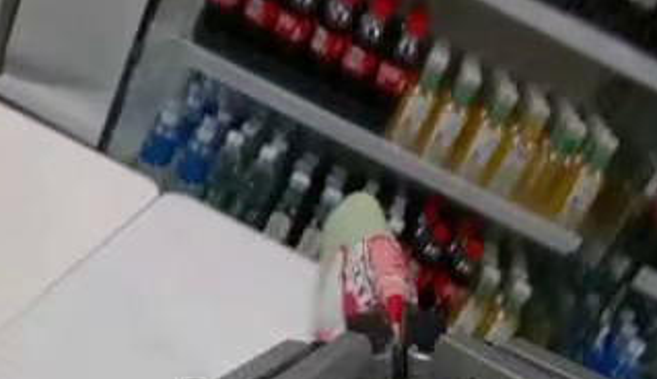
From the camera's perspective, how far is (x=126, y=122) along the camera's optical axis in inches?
53.40

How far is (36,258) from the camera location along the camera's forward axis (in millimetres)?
479

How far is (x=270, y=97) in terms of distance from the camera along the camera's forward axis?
1.33 metres

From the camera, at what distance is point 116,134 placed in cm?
134.6

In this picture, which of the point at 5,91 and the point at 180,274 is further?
the point at 5,91

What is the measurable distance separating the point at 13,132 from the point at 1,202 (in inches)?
4.47

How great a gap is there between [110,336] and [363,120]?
3.051 feet

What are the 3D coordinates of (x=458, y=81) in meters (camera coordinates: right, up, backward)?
(0.249, 0.208, -1.288)

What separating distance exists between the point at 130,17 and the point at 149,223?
1.55 meters

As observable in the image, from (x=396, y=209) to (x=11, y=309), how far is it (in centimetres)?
106.8

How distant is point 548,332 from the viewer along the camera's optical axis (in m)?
1.32

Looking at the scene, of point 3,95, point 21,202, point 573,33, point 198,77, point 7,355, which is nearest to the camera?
point 7,355

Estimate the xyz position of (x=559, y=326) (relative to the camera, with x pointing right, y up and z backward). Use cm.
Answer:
(43.9, -25.9, -128.9)

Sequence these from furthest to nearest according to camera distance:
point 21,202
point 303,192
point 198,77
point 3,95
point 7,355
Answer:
point 3,95
point 198,77
point 303,192
point 21,202
point 7,355

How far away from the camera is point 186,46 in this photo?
51.74 inches

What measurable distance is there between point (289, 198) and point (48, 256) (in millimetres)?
913

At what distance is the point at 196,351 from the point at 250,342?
1.74 inches

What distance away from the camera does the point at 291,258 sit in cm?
62.6

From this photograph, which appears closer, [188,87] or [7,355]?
[7,355]

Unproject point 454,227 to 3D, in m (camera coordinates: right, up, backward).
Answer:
(0.264, -0.079, -1.426)

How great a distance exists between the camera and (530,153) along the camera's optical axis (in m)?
1.30

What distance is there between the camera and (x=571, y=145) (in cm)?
129.4

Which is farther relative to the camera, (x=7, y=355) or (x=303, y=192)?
(x=303, y=192)
